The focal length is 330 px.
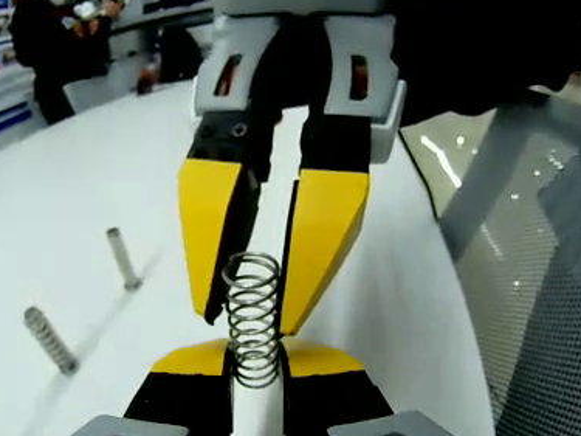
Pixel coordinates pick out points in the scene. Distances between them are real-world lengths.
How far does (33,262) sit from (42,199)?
0.651 feet

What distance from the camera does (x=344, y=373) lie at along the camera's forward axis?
3.36 inches

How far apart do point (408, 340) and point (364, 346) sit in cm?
3.1

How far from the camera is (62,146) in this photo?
0.69 metres

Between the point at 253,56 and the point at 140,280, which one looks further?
the point at 140,280

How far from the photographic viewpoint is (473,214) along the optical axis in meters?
0.29

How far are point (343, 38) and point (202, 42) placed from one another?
2553 mm

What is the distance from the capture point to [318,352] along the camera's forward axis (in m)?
0.10

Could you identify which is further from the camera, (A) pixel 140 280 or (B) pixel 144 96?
(B) pixel 144 96

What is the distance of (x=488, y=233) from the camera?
0.27m

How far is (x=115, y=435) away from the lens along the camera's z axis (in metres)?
0.05

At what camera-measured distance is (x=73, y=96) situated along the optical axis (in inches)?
43.44

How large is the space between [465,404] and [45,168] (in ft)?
2.55

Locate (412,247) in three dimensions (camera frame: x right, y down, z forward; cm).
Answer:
(11.4, 2.9, 29.2)

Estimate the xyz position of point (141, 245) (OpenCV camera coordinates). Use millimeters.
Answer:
(-151, 31, 311)

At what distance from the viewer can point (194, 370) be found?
0.279 feet

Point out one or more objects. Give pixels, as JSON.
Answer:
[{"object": "spring", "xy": [253, 317]}]

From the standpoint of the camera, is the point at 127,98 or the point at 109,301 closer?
the point at 109,301
